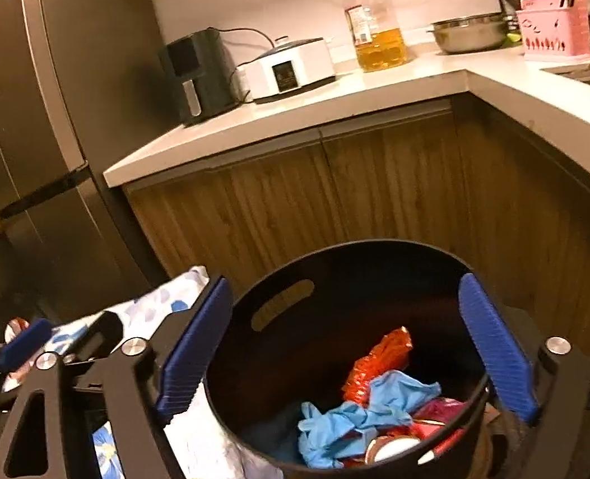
Input: Camera-wise, the spot at pixel 488,205 or the spot at pixel 460,343, which is closer?
Output: the spot at pixel 460,343
Input: From the camera's point of view, is the spot at pixel 66,246 or the spot at pixel 527,349 farther away?
Output: the spot at pixel 66,246
Input: Of the spot at pixel 356,445 and the spot at pixel 315,13, which has the smaller depth?
Output: the spot at pixel 356,445
Input: Please estimate how far the spot at pixel 66,246 lies from the spot at pixel 340,443.
Output: approximately 39.6 inches
